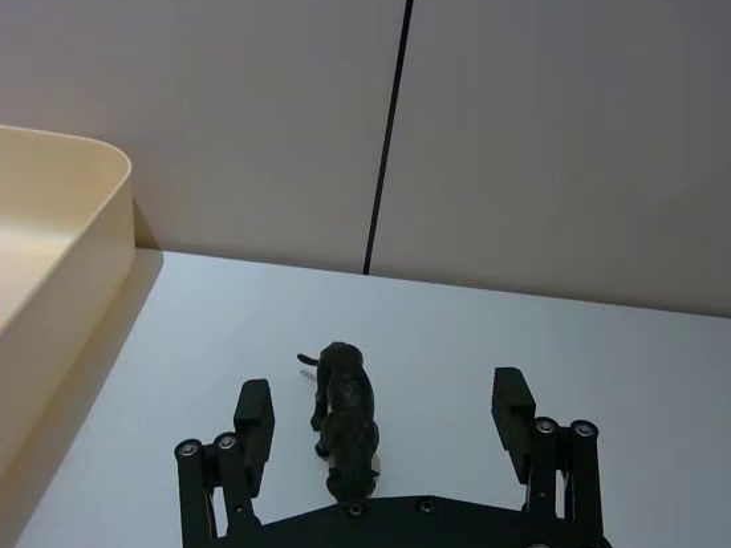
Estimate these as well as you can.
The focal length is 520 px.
<question>What is the direct line distance between the surface at (661, 259) and the surface at (299, 98)? Tell me briefly.</question>
<answer>Somewhere around 0.322 m.</answer>
<question>I wonder if the surface at (139, 447) is further away from the camera than the surface at (661, 259). Write 1 for yes and 0 for no.</question>
<answer>0</answer>
<question>Would you say the surface at (426, 393) lies more than 0.1 m from where the camera is? Write 1 for yes and 0 for no.</question>
<answer>1</answer>
<question>Is distance camera to the surface at (299, 98) smaller than 0.22 m? Write 1 for yes and 0 for no.</question>
<answer>0</answer>
